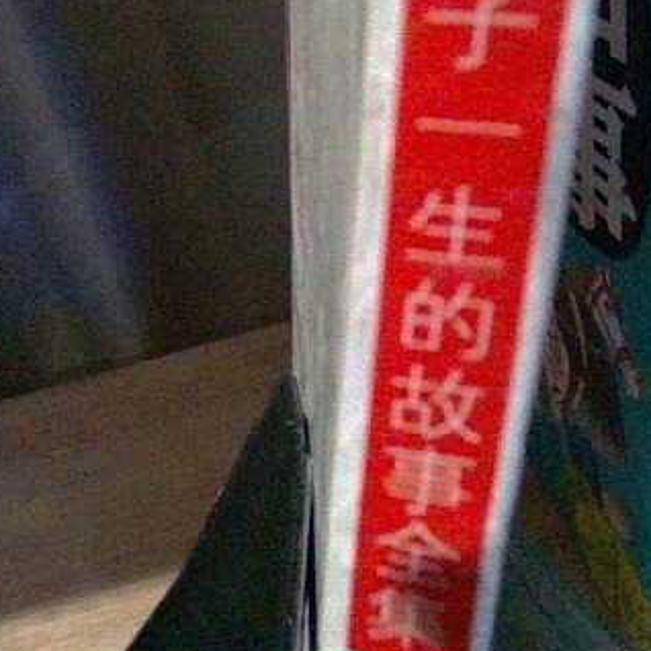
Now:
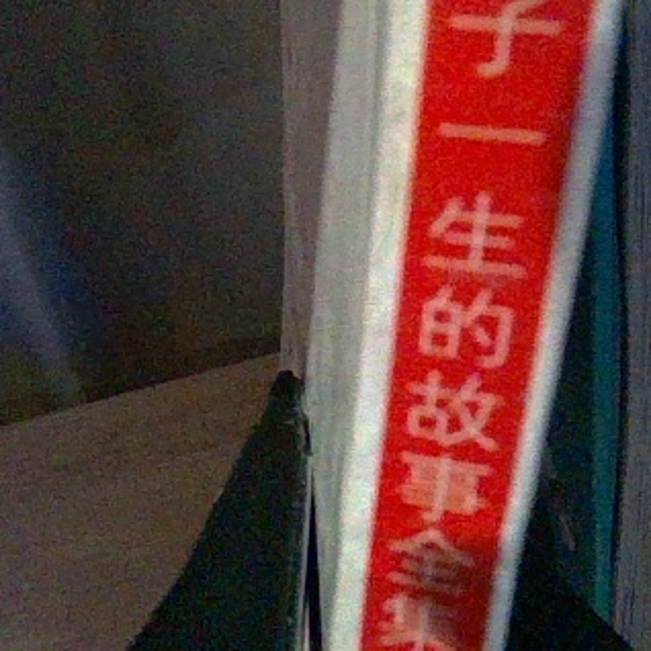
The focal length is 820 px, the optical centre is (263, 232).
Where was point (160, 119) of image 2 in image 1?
[209, 112]
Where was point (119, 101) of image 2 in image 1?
[174, 96]
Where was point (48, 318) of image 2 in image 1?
[106, 290]
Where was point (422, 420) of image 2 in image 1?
moved
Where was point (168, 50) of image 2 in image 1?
[217, 51]
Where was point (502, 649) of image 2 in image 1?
on the gripper
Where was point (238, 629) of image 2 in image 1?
on the gripper
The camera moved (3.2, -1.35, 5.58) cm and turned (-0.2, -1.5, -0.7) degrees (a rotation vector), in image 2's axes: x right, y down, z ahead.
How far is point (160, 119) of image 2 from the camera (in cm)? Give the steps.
Match in image 1: (209, 112)
Lens distortion: small
Corrected for the turn = (209, 112) rotated by (0.2, 1.5, 0.7) degrees = (232, 109)
Shift in x = 232 - 160 = 72 px
Pixels from centre = 232 - 263 = -31 px
Depth = (focal length * move right - pixels from centre * move ahead) / shift = (820 * 3.2 - (-31) * 5.58) / 72 = (2624 - (-172.98)) / 72 = 2796.98 / 72 = 38.8 cm
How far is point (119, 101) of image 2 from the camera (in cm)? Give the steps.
Match in image 1: (174, 96)
Lens distortion: small
Corrected for the turn = (174, 96) rotated by (0.2, 1.5, 0.7) degrees = (197, 92)
Shift in x = 197 - 119 = 78 px
Pixels from centre = 197 - 263 = -66 px
Depth = (focal length * move right - pixels from centre * move ahead) / shift = (820 * 3.2 - (-66) * 5.58) / 78 = (2624 - (-368.28)) / 78 = 2992.28 / 78 = 38.4 cm
